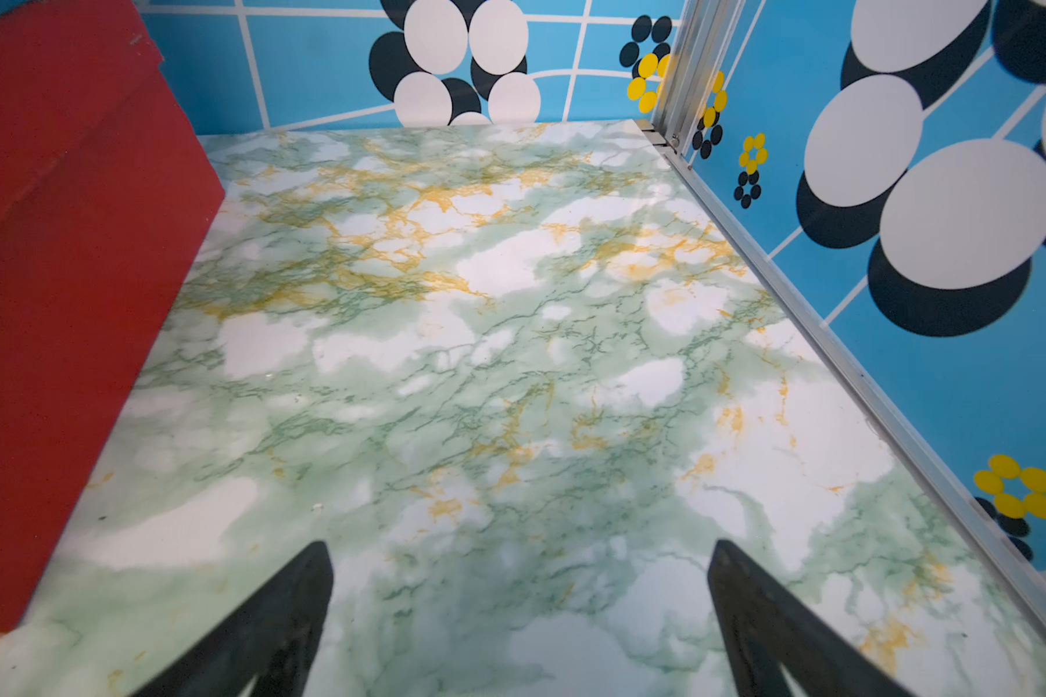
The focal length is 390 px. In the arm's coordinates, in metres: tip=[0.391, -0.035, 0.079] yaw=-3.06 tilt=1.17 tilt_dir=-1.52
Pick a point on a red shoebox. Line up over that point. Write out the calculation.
Red shoebox: pixel (75, 199)
Going straight down, the gripper lands at: (497, 609)
Gap right in the image ≈ -0.180 m
Gap up in the image ≈ 0.119 m
Image right, in the arm's axes = (cos(yaw), sin(yaw)) = (cos(-3.06), sin(-3.06)) = (-0.997, -0.082)
Image up, in the arm's axes = (-sin(yaw), cos(yaw)) = (0.082, -0.997)
Move = gap right × image right + gap up × image up = -0.180 × (-0.997, -0.082) + 0.119 × (0.082, -0.997) = (0.189, -0.104) m
Goal = tip + move = (0.391, -0.035) + (0.189, -0.104) = (0.580, -0.139) m
Distance to move = √(0.189² + (-0.104)²) = 0.216 m
Lined up before moving (within 0.02 m)? 0.216 ≥ 0.02, so no
